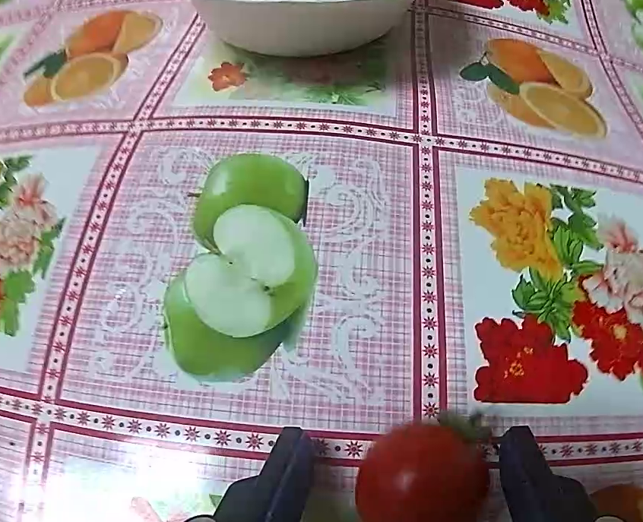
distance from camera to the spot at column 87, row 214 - 16.7 cm.
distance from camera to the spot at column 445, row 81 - 20.8 cm.
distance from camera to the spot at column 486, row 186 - 17.4 cm.
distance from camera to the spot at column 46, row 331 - 14.2 cm.
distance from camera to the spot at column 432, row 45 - 22.9 cm.
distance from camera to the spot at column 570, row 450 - 12.1 cm.
